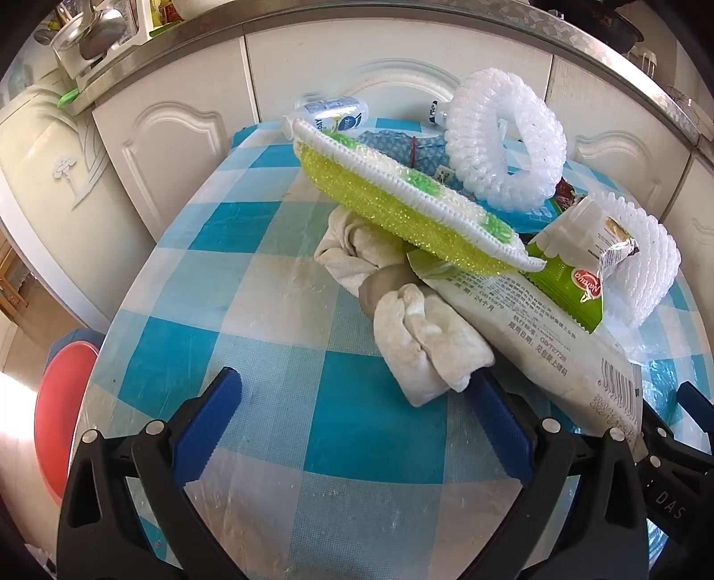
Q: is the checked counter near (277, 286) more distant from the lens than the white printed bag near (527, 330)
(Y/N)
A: Y
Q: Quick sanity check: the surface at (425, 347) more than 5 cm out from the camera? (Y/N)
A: Y
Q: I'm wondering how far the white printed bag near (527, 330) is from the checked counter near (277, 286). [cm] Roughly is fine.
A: 12 cm
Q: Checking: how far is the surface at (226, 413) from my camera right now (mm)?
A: 92 mm
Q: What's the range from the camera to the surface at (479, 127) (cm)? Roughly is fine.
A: 12 cm
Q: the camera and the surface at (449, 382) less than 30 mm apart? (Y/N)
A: N
